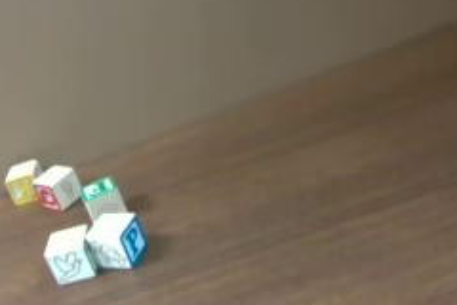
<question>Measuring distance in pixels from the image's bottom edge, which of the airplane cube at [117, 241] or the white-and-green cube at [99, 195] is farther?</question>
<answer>the white-and-green cube</answer>
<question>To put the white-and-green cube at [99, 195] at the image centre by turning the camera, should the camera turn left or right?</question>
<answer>left</answer>
